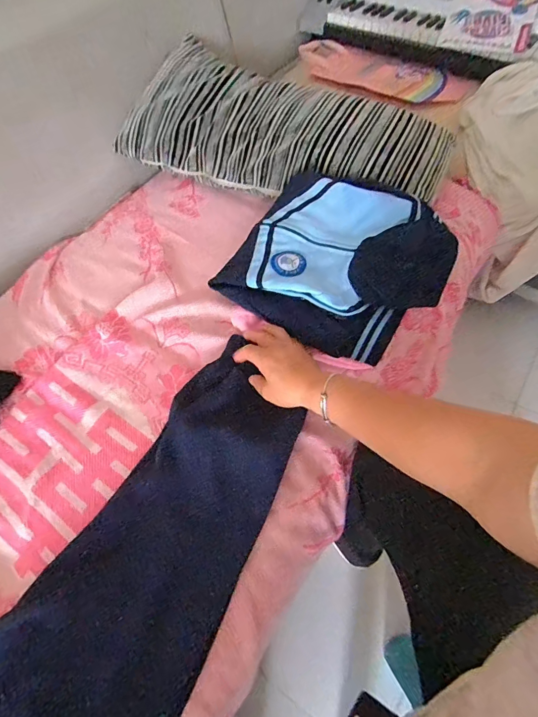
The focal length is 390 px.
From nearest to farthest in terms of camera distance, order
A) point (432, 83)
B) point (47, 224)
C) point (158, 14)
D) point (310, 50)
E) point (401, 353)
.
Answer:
point (401, 353), point (47, 224), point (158, 14), point (432, 83), point (310, 50)

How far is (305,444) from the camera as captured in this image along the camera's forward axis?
20.88 inches

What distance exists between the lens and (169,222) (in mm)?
801

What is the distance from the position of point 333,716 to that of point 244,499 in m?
0.529

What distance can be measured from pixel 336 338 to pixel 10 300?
0.590 m

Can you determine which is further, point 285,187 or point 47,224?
point 47,224

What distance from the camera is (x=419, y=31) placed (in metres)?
1.290

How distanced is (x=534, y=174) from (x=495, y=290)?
30.3cm

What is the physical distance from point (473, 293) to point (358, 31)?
960 mm

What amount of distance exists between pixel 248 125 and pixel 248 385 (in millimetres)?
592

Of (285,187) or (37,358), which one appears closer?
(37,358)

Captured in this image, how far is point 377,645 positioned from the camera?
75.4cm

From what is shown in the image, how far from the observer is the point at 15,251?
858 mm

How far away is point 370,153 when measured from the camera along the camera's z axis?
74.4 cm

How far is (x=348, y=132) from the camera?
76.4 cm

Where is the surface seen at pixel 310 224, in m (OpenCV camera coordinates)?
(0.068, -0.221, 0.637)

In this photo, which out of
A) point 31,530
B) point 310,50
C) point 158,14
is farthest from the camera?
point 310,50

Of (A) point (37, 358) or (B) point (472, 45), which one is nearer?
(A) point (37, 358)

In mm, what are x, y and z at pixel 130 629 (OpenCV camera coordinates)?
(-157, 306, 439)

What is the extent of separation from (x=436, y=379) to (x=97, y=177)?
0.859 metres

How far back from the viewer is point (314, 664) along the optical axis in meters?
0.728

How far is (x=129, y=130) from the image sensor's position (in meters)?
0.854

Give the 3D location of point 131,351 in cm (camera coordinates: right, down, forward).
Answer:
(-22.0, -1.1, 61.9)
